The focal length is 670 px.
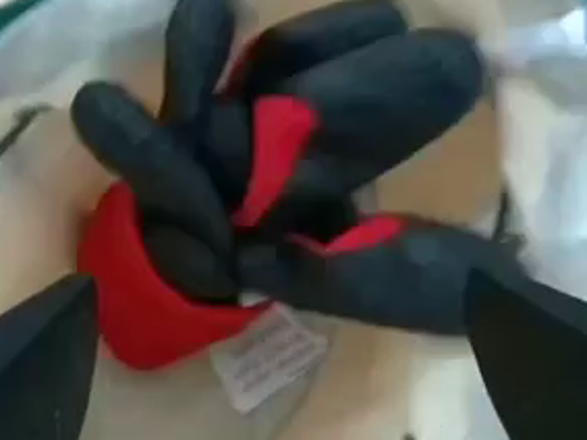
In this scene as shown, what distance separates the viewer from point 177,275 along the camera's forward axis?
175mm

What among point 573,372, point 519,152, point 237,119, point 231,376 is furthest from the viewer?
point 231,376

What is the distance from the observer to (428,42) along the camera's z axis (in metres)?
0.13

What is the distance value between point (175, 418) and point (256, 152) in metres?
0.14

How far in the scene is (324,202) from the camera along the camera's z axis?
0.517 ft

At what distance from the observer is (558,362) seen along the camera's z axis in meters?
0.09

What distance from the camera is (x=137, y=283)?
18.2 cm

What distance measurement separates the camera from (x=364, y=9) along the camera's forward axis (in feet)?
0.47

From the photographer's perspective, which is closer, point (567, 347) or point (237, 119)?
point (567, 347)

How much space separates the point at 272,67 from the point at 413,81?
3.2 centimetres

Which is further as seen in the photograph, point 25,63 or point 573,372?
point 25,63

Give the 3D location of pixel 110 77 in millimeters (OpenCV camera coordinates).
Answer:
(-41, -32, 147)

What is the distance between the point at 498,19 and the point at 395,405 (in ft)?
0.31

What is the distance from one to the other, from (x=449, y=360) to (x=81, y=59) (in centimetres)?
10.3

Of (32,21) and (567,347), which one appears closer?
(567,347)

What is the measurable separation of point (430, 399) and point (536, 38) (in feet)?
0.29

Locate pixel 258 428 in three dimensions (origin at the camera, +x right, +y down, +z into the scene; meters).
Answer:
(-0.014, 0.077, 0.256)

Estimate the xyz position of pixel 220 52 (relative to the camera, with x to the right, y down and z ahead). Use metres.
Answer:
(-0.016, -0.037, 0.146)

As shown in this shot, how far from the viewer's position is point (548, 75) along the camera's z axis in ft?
0.55

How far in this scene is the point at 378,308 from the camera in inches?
5.86

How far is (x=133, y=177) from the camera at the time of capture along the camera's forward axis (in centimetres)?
14.9

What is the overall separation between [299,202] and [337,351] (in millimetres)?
119

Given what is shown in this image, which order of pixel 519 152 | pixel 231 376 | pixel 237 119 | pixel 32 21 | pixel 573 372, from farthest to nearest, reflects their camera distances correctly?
pixel 231 376
pixel 519 152
pixel 237 119
pixel 32 21
pixel 573 372
